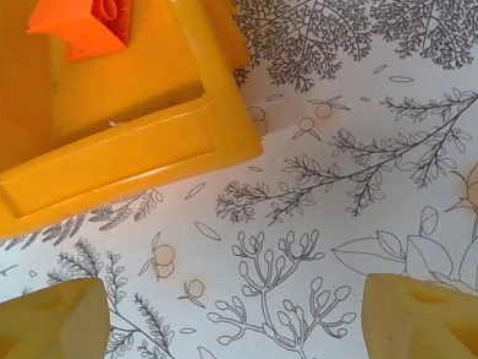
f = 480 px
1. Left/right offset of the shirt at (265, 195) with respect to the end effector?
Not found.
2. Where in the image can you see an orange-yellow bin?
(92, 172)
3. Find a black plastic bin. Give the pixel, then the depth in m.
No black plastic bin visible.
